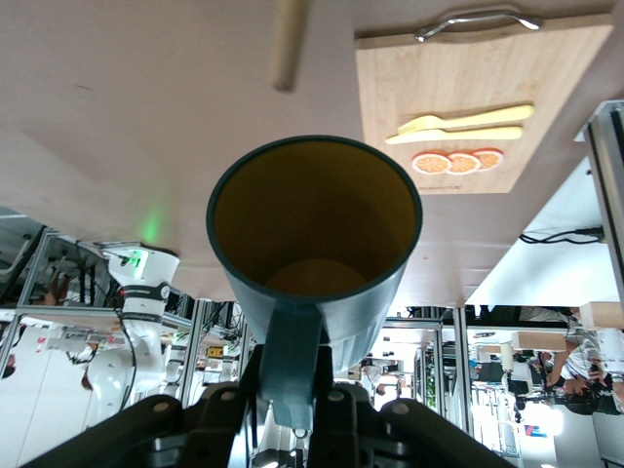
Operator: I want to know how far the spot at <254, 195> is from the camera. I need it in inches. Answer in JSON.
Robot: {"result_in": 6.7}
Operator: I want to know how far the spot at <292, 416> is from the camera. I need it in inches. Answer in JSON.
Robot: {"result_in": 5.1}
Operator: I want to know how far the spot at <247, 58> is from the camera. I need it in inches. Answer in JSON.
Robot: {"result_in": 17.0}
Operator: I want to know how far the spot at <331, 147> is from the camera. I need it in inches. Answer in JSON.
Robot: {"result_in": 6.3}
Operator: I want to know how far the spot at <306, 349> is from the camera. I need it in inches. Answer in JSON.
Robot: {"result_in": 4.8}
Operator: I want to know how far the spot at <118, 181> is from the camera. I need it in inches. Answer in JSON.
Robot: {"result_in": 28.5}
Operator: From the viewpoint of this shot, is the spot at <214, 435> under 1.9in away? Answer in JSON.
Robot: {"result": false}
